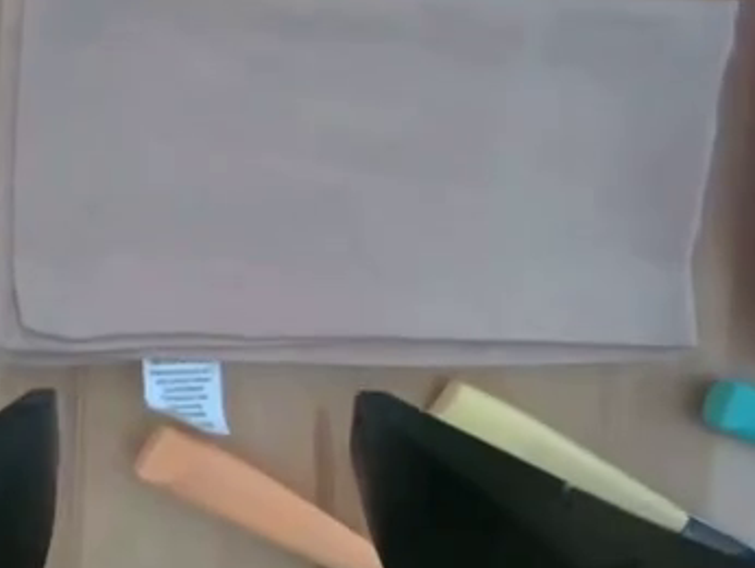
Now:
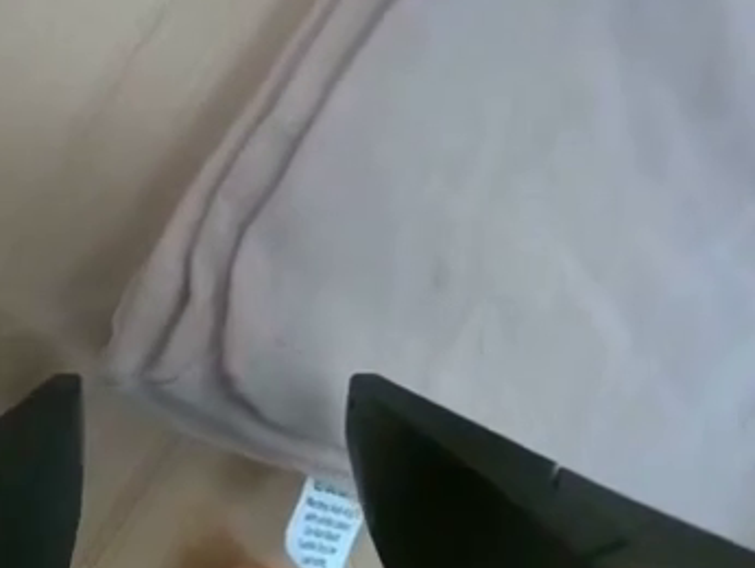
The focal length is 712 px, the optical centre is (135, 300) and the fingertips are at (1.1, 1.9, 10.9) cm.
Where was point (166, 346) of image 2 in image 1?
[1, 331]
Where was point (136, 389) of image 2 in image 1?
out of view
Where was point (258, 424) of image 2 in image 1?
[74, 343]
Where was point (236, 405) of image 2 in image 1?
[50, 339]
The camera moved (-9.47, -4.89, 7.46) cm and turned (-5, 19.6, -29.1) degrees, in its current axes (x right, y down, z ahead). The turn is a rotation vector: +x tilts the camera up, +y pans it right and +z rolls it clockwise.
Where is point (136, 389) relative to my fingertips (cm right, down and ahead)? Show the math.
In image 1: out of view, so can't triangulate
Estimated depth ≈ 10.9 cm
Right of the camera = (x − centre x) × depth / focal length = (136 − 135) × 10.9 / 712 = 0.0 cm
Down from the camera = (y − centre y) × depth / focal length = (389 − 300) × 10.9 / 712 = 1.4 cm
From the fingertips = (right, down, depth) − fingertips = (0.0, 1.4, 10.9) − (1.1, 1.9, 10.9) = (-1.1, -0.5, 0.0) cm
Would the fingertips close on that exact spot? yes
